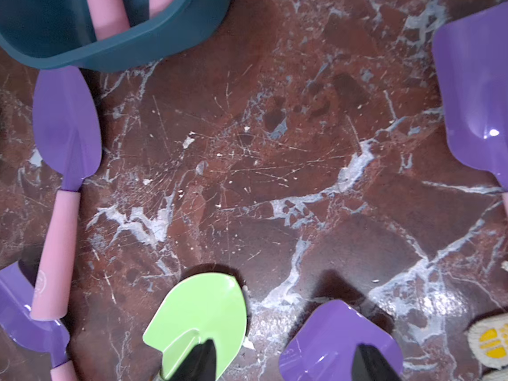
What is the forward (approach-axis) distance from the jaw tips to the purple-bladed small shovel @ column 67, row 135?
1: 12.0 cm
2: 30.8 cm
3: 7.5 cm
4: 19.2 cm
4
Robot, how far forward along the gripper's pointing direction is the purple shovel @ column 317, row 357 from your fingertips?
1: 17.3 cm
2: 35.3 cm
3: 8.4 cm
3
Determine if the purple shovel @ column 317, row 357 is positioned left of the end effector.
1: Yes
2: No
2
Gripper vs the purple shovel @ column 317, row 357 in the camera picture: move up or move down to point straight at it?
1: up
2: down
2
